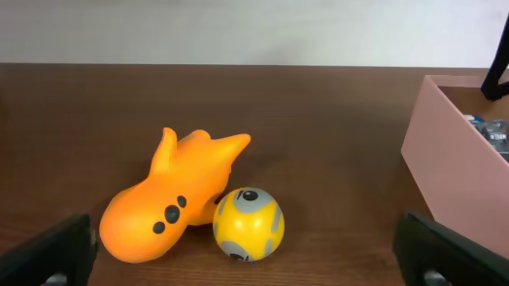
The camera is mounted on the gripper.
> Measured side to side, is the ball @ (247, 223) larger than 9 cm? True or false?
false
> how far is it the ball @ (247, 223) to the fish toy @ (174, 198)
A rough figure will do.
6 cm
